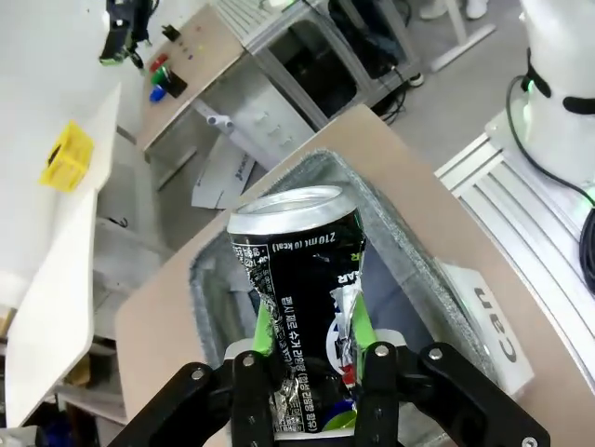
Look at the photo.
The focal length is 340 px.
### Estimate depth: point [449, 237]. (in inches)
That's 12.6 inches.

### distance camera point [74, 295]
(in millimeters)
It's about 782 millimeters away.

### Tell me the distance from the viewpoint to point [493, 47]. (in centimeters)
Roughly 132.7 centimeters.

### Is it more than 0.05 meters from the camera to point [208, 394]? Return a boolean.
true

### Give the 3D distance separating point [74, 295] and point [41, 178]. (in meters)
Just about 0.906 meters.

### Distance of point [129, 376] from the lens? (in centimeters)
50.4 centimeters or so.

